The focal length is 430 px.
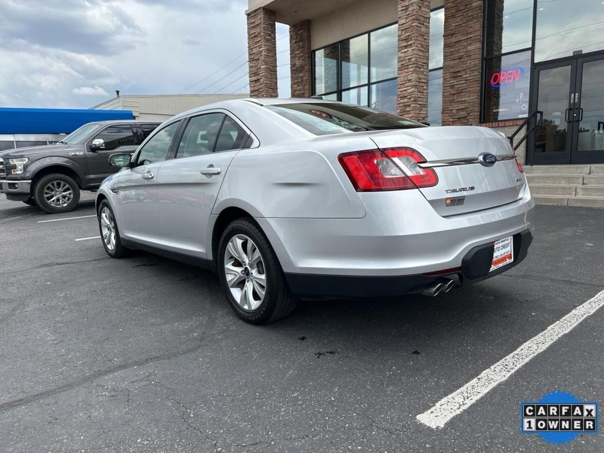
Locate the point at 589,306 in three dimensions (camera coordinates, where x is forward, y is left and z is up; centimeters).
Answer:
(321, -214, -60)

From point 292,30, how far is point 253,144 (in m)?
14.5

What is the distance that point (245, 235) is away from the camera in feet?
9.79

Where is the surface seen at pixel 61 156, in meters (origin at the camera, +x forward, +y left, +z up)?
(9.43, 5.24, 1.53)

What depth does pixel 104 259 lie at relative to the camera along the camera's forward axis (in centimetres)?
534

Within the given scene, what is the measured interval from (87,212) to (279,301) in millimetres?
8514

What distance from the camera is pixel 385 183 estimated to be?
2320 mm

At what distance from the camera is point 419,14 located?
989cm

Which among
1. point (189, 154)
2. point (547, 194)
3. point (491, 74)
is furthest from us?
point (491, 74)

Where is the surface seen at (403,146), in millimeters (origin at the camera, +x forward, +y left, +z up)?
(2389, -560, 442)

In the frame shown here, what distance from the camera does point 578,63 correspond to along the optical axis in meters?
9.66

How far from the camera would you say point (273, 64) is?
532 inches

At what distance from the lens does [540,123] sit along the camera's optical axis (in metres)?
10.3

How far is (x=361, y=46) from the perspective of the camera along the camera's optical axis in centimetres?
1412

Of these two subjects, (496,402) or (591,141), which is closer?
(496,402)

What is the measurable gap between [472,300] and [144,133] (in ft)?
29.5

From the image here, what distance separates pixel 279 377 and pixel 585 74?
10.5 metres

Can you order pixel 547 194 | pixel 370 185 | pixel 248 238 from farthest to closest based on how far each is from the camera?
pixel 547 194
pixel 248 238
pixel 370 185

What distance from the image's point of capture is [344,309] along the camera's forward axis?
3.37m

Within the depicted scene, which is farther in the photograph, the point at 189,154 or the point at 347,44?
the point at 347,44

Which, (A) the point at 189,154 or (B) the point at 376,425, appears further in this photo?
(A) the point at 189,154

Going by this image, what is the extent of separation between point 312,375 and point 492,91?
1081cm

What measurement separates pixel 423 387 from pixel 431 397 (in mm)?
90
